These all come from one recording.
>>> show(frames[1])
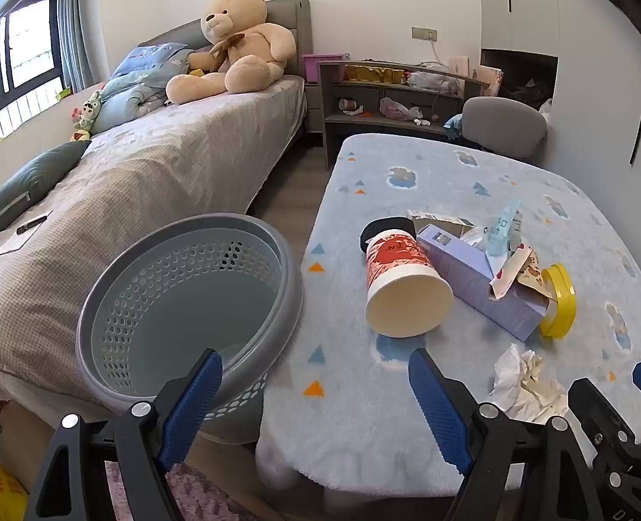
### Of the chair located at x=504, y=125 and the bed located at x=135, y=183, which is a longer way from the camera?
The chair.

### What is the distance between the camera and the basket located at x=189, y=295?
38.8 cm.

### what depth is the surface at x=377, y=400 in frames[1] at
18.6 cm.

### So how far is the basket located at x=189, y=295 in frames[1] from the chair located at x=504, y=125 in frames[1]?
107.9 cm.

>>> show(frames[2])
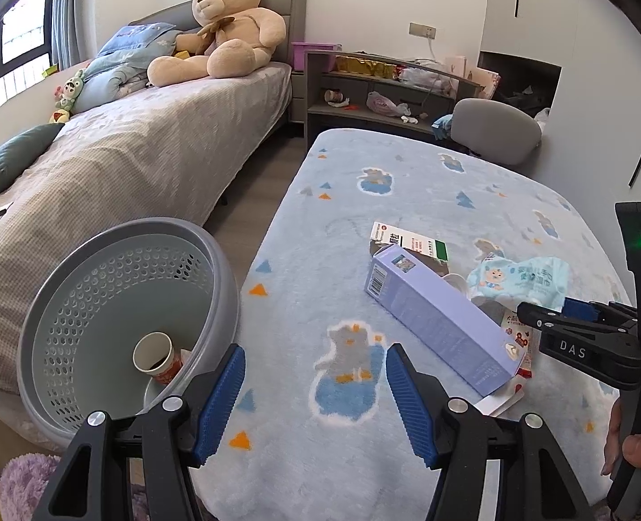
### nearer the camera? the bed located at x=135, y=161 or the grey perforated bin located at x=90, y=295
The grey perforated bin.

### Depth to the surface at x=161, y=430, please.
5.5 cm.

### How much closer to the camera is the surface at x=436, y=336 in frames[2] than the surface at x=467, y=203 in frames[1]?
18.4 cm.

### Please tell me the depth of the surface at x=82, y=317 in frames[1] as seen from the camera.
21.7 cm.

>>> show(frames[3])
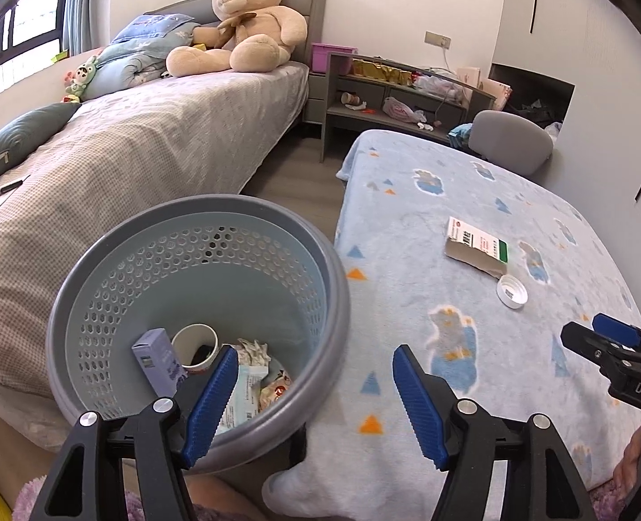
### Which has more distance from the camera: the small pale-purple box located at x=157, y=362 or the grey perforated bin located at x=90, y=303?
The small pale-purple box.

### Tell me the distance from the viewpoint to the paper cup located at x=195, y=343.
37.3 cm.

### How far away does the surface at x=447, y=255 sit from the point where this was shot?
28.0 cm.

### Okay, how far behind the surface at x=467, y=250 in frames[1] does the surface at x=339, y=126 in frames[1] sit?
122.9 cm.

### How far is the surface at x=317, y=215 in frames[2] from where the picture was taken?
33.1 cm.

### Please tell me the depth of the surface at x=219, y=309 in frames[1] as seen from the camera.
41.7 cm.

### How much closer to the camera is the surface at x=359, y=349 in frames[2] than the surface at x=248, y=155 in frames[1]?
72.8 cm.

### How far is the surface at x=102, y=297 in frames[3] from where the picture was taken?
22.1 cm.

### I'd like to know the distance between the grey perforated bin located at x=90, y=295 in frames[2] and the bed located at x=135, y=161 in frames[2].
36.6 cm.

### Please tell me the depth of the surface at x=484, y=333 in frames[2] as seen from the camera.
17.5 cm.

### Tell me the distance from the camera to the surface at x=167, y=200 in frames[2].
63.6 cm.

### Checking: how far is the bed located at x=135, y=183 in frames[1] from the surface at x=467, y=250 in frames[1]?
60.2 cm.

